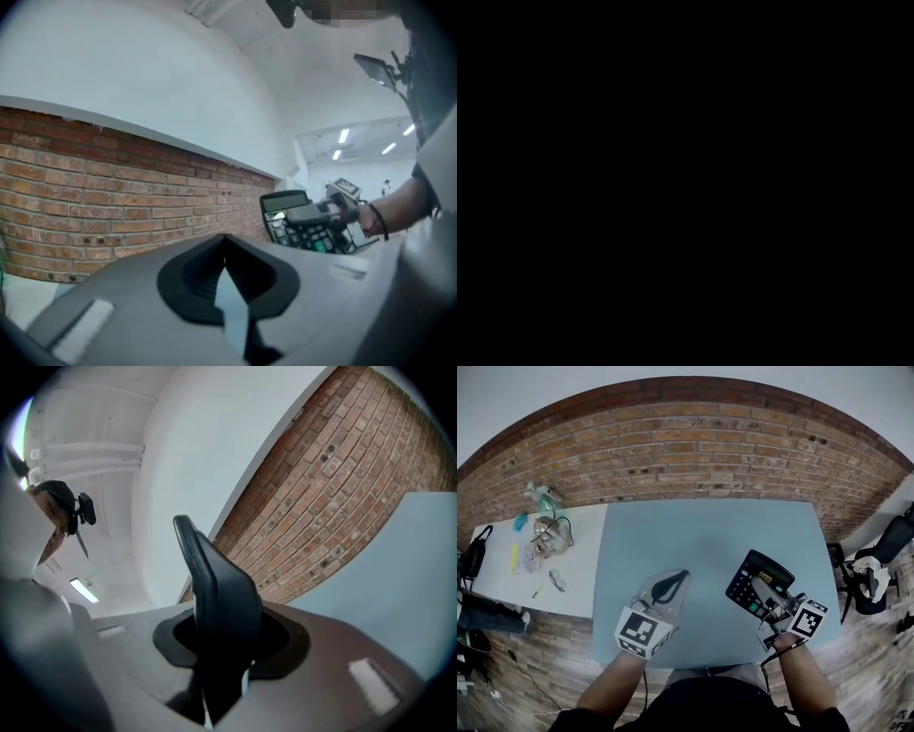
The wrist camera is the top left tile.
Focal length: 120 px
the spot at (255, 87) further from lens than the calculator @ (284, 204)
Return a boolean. true
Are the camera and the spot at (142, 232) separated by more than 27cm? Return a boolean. true
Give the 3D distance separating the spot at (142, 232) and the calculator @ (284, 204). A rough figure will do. roughly 57cm
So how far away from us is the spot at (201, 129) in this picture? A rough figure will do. roughly 55cm
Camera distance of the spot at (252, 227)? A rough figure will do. roughly 117cm
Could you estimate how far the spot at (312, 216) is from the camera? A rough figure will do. roughly 18cm
